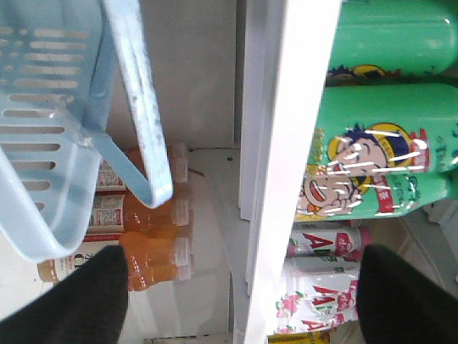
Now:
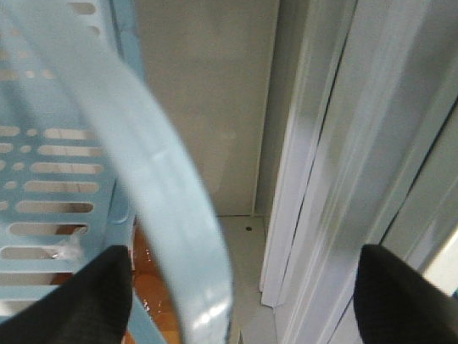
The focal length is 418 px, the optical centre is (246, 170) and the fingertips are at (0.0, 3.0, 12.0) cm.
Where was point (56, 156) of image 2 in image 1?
[44, 49]
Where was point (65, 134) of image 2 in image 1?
[50, 33]
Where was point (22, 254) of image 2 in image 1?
[20, 114]
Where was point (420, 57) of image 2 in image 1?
out of view
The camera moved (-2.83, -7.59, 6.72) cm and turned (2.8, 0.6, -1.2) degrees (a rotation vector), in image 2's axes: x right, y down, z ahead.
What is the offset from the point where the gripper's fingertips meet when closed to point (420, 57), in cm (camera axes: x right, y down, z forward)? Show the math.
In image 1: out of view, so can't triangulate
Depth by eye ≈ 12.8 cm
Right of the camera = (x − centre x) × depth / focal length = (420 − 246) × 12.8 / 418 = 5.3 cm
Down from the camera = (y − centre y) × depth / focal length = (57 − 170) × 12.8 / 418 = -3.5 cm
Offset = (right, down, depth) − fingertips = (5.3, -3.5, 12.8) − (0.0, 3.0, 12.0) = (5.3, -6.5, 0.8) cm
Between the fingers? no
